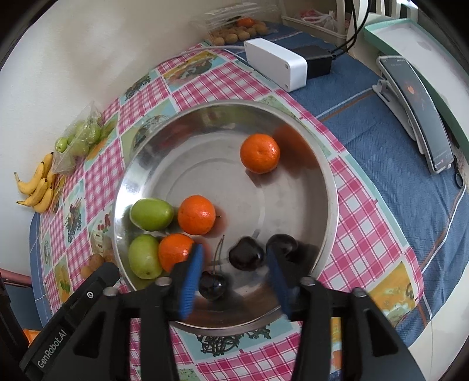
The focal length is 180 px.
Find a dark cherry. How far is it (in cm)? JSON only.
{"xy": [246, 256], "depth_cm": 13.5}
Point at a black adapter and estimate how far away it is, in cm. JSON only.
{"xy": [318, 58], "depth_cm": 16.4}
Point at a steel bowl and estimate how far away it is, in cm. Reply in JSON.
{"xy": [191, 154], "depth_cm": 20.5}
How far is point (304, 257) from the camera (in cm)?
13.0
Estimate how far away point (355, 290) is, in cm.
6.2
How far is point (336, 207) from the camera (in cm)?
11.7
